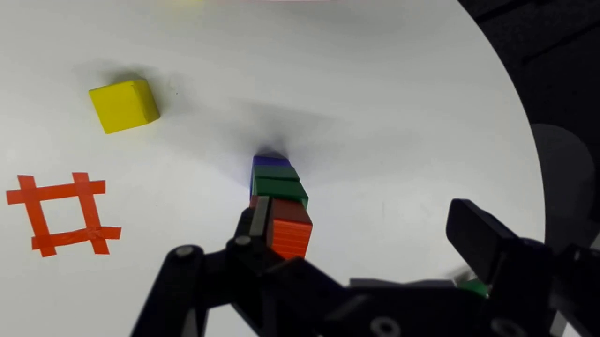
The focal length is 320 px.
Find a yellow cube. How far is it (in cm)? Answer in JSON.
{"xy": [122, 99], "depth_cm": 35.2}
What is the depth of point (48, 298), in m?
0.447
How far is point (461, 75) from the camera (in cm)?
45.4
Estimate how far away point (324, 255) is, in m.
0.496
